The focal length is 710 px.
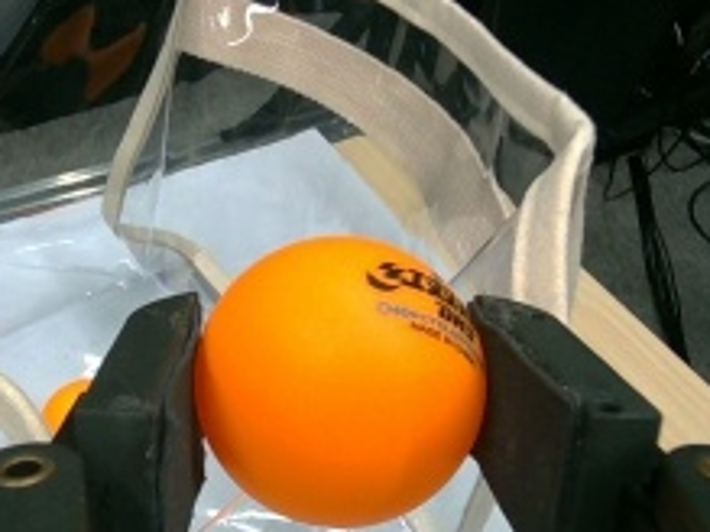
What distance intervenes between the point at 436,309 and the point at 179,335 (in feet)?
0.106

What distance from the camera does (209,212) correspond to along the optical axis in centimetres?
40.1

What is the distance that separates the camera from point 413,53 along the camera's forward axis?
0.770 feet

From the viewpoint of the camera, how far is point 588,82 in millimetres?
1519

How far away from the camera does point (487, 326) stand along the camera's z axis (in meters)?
0.093

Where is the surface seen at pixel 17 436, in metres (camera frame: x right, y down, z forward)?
(-0.057, 0.029, 0.112)

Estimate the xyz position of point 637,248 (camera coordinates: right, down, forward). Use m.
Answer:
(0.544, -0.032, 1.444)

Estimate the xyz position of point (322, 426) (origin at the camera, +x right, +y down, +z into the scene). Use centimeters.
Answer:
(-0.4, 1.8, 8.0)

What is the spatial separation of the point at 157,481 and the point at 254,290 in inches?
1.09

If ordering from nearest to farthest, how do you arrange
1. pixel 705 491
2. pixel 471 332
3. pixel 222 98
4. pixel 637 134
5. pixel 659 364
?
pixel 705 491
pixel 471 332
pixel 222 98
pixel 659 364
pixel 637 134

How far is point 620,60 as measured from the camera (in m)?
1.465

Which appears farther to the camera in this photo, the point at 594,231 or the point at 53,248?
the point at 594,231

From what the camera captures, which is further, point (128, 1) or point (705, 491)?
point (128, 1)

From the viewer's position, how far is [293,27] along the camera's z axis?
0.869 ft

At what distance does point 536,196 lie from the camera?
0.473 ft

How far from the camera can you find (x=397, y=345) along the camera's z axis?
0.082 metres

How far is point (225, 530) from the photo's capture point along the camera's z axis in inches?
11.13

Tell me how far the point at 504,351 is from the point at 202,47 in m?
0.221

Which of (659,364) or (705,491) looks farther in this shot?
(659,364)

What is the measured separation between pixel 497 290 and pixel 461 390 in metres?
0.062

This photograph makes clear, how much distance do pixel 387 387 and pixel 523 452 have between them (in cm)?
1.8

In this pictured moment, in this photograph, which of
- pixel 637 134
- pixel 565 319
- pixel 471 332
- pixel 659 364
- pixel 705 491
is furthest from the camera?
pixel 637 134

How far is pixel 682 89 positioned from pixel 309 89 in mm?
1565
